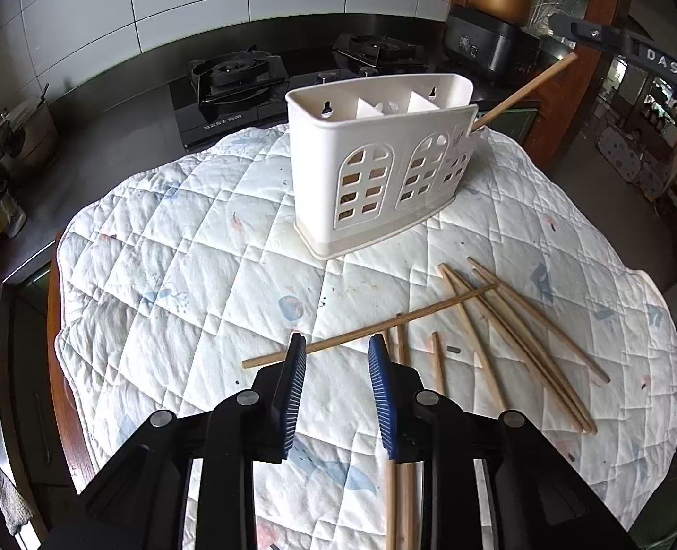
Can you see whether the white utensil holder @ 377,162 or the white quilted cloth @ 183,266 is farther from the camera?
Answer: That would be the white quilted cloth.
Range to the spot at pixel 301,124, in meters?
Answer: It's about 0.169 meters away.
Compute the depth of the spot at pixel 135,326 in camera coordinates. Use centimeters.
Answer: 22.5 centimeters from the camera.
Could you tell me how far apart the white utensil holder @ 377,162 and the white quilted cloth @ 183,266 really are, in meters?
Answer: They're about 0.207 meters apart.
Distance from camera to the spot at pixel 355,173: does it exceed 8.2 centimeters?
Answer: Yes.
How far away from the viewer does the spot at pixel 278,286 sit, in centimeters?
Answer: About 25.7 centimeters.
